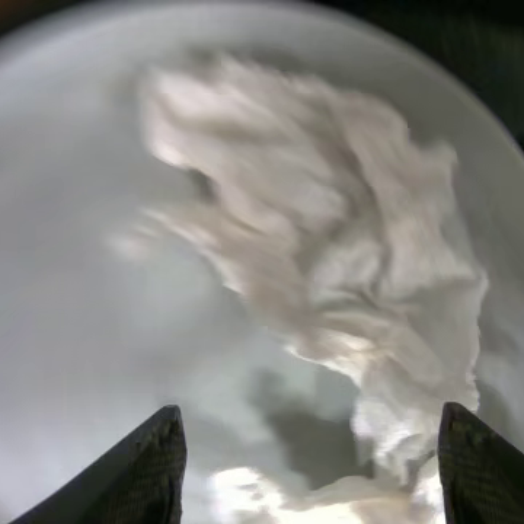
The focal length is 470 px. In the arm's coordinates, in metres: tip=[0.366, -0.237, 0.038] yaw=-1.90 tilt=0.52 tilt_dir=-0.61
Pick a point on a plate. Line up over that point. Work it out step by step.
Plate: pixel (31, 336)
Where the gripper would land: (288, 384)
Error right in the image ≈ -0.069 m
Error up in the image ≈ 0.014 m
Image right, in the arm's axes = (cos(yaw), sin(yaw)) = (cos(-1.90), sin(-1.90)) = (-0.323, -0.946)
Image up, in the arm's axes = (-sin(yaw), cos(yaw)) = (0.946, -0.323)
Move = error right × image right + error up × image up = -0.069 × (-0.323, -0.946) + 0.014 × (0.946, -0.323) = (0.036, 0.061) m
New position = tip + move = (0.366, -0.237) + (0.036, 0.061) = (0.402, -0.176) m
Length of the move = √(0.036² + 0.061²) = 0.071 m
Lined up already (within 0.02 m)? 0.071 ≥ 0.02, so no
